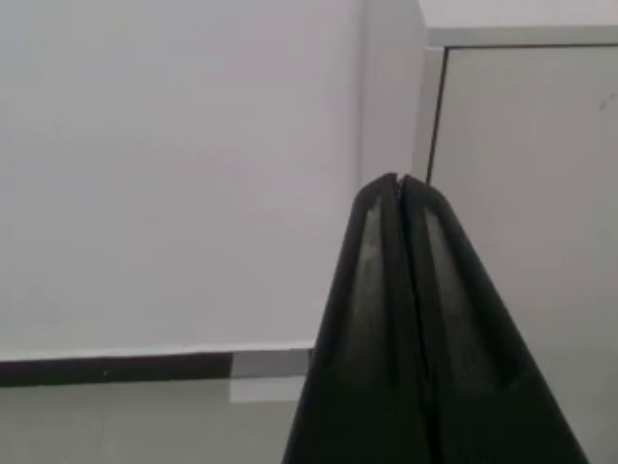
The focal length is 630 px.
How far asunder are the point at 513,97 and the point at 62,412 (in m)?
0.96

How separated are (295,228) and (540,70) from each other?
21.61 inches

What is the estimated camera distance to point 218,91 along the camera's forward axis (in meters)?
0.69

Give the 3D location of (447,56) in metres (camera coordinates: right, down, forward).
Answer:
(0.069, -0.088, 0.310)

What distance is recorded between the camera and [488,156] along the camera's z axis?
35.9 centimetres

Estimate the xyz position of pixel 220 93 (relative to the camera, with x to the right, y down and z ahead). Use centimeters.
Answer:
(-9.7, -15.2, 69.3)

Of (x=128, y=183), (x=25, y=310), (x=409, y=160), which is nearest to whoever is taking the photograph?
(x=409, y=160)

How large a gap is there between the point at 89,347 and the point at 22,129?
428 millimetres

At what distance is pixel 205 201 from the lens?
80.5 centimetres

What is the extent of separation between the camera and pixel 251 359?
1.06m

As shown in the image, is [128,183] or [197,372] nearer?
[128,183]

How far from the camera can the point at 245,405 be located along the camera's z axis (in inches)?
41.73

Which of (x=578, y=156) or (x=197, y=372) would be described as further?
(x=197, y=372)

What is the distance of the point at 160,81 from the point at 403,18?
38.6cm

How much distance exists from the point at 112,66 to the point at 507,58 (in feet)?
1.57

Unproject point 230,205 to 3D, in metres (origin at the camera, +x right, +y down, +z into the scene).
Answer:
(-0.100, -0.034, 0.809)

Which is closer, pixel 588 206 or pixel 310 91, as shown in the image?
pixel 588 206

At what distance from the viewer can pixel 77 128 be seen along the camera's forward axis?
28.45 inches

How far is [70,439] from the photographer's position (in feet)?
3.37

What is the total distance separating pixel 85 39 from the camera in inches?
25.41

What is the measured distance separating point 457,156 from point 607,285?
0.629 ft

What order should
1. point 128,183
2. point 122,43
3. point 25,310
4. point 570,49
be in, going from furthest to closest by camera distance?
point 25,310 → point 128,183 → point 122,43 → point 570,49

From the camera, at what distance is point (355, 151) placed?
0.75 meters
